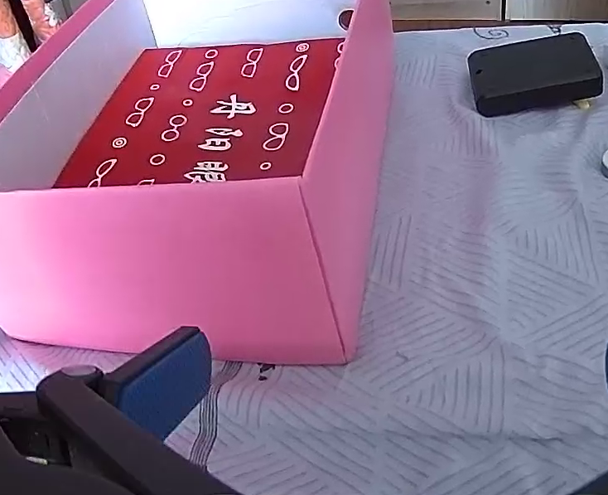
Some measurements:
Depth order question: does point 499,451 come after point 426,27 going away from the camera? nope
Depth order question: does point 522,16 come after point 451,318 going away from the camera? yep
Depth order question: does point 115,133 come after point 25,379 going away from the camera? yep
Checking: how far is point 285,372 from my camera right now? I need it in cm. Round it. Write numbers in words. twenty-seven centimetres
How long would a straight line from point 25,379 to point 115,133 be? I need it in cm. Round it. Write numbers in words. seventeen centimetres
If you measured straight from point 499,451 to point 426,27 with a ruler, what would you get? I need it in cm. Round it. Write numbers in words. two hundred two centimetres
